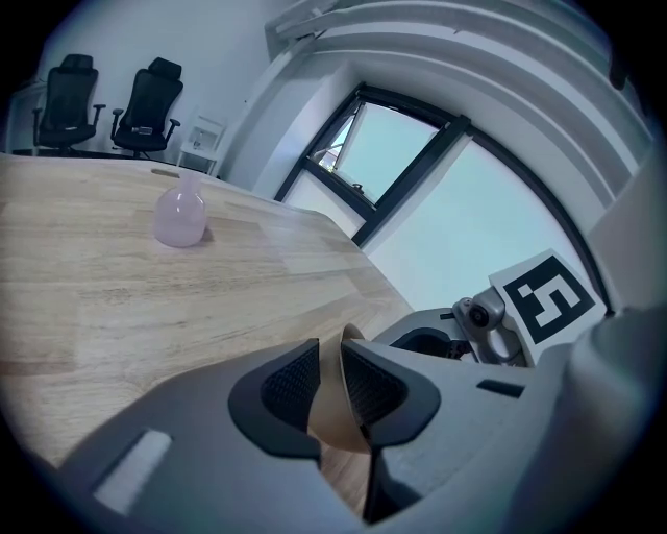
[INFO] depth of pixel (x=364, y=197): 1045mm
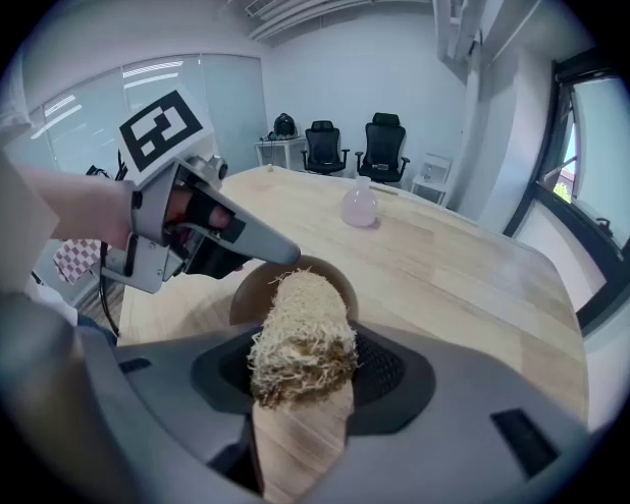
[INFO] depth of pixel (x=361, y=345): 73mm
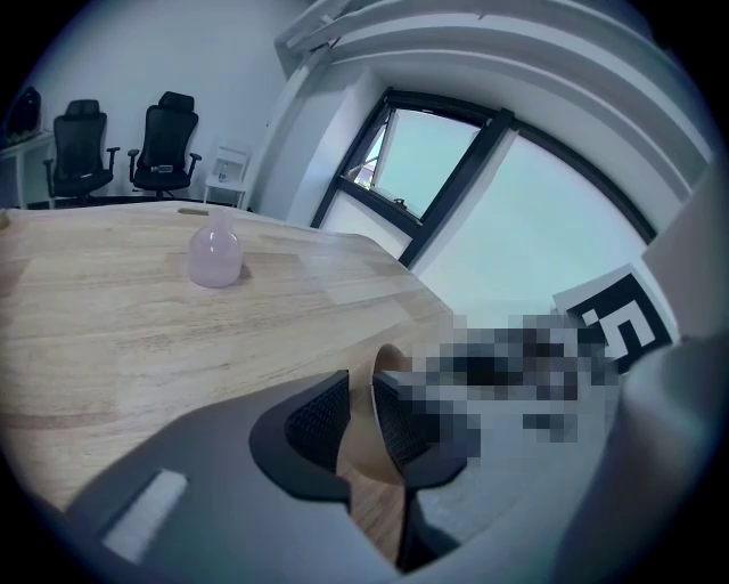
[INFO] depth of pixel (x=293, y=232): 437mm
